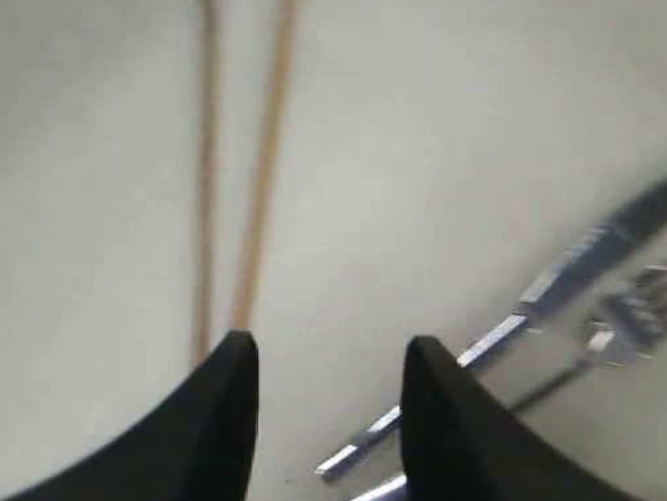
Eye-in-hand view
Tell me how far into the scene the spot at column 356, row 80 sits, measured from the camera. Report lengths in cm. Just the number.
29.6
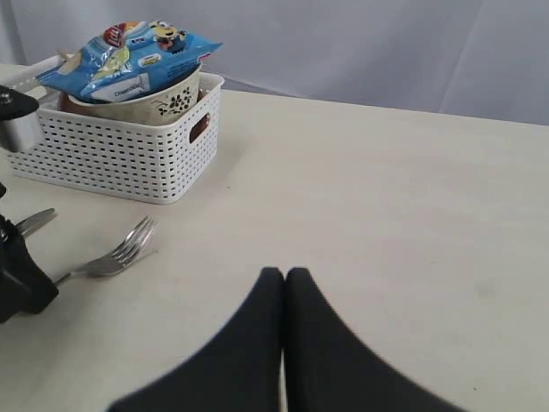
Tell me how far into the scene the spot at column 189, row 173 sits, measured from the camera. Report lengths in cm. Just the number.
46.0
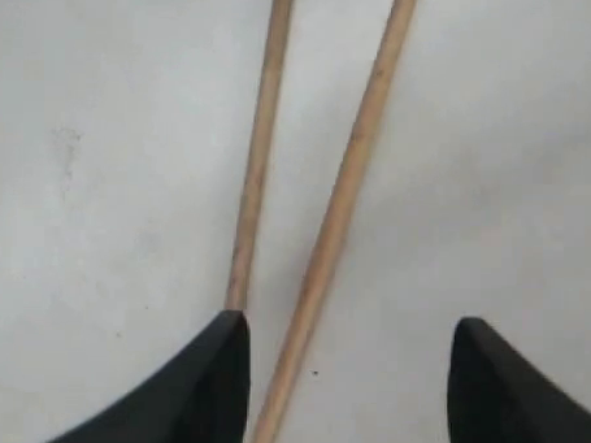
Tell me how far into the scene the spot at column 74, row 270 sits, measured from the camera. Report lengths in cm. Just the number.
24.2
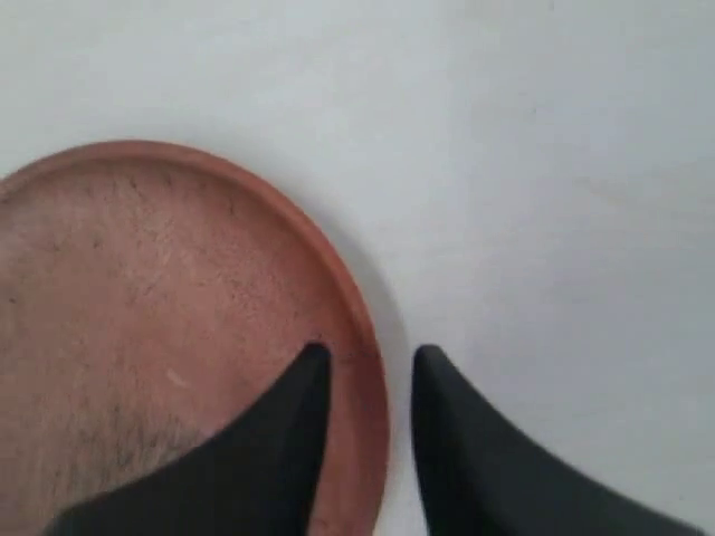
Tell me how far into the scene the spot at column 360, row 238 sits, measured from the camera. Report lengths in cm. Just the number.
17.8
